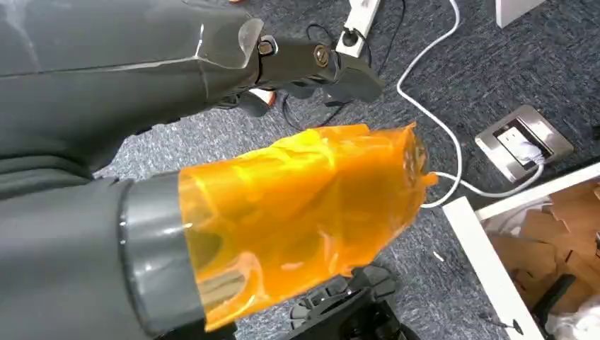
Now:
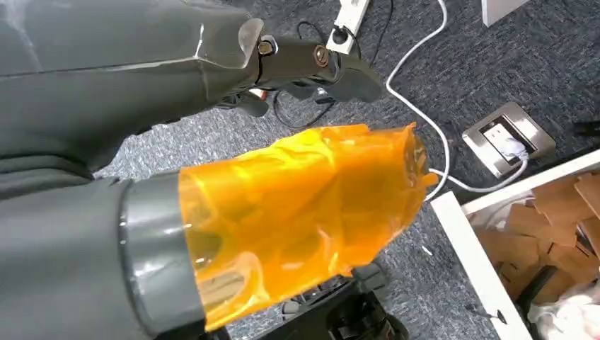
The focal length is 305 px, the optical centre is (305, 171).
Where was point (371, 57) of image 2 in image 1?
[381, 60]
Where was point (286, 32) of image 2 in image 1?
[295, 35]
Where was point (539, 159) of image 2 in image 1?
[556, 163]
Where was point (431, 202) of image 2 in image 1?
[443, 207]
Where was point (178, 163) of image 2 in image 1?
[187, 165]
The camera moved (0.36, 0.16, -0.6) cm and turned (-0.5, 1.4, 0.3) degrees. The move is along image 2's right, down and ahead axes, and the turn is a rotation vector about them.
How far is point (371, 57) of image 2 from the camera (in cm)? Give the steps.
In image 1: (381, 60)
Lens distortion: small
With the camera's turn undone = (381, 60) rotated by (0.5, -1.4, -0.3) degrees = (373, 57)
Parallax in x = 373 - 371 = 2 px, too small to triangulate
Estimated depth: about 66.1 cm
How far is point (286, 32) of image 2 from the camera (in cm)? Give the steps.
In image 1: (295, 35)
Lens distortion: small
With the camera's turn undone = (295, 35) rotated by (0.5, -1.4, -0.3) degrees = (287, 32)
Parallax in x = 287 - 286 = 1 px, too small to triangulate
Estimated depth: about 73.6 cm
